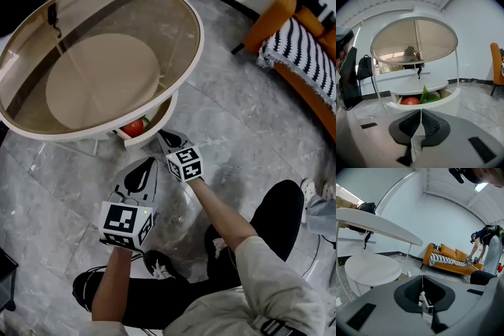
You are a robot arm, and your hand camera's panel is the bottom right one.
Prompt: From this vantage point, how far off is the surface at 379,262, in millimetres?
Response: 370 millimetres

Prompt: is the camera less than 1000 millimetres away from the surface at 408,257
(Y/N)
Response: N

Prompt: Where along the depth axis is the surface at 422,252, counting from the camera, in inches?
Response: 63.8 inches

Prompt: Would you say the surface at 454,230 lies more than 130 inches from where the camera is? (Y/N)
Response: N

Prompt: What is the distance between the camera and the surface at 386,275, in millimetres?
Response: 257 millimetres

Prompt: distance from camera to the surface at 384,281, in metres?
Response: 0.202 metres

